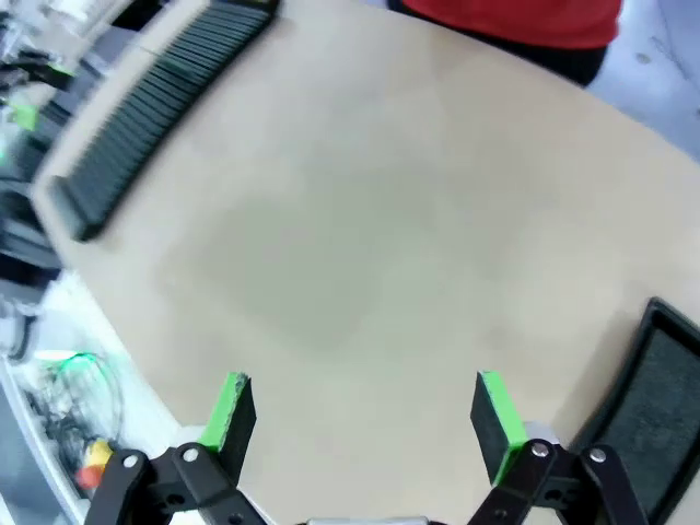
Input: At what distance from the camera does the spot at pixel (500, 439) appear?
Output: 0.105 m
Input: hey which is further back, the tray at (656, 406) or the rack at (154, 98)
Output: The rack
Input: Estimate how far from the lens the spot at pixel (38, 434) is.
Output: 0.601 m
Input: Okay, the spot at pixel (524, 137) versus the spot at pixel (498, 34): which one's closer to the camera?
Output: The spot at pixel (524, 137)
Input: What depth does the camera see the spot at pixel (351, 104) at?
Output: 0.443 m
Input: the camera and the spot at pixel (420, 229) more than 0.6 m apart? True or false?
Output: False
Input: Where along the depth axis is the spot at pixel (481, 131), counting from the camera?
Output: 0.390 m
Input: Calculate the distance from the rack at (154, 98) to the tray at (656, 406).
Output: 0.754 m
